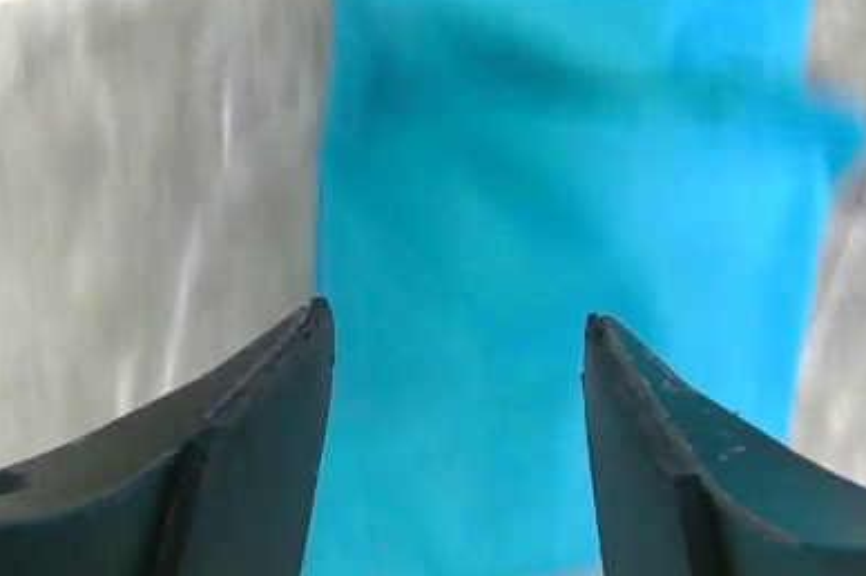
Horizontal alignment with the teal cloth seen at (576, 126) requires moving which way, left or right? Use a full sentence.
=> To center on the teal cloth seen at (576, 126), the arm must translate right.
Tell me how much farther the gripper must advance to line up with the teal cloth seen at (576, 126). (in cm) Use a full sentence.
=> Along the gripper's pointing direction, the teal cloth seen at (576, 126) lies ahead of the fingertips by 14.7 cm.
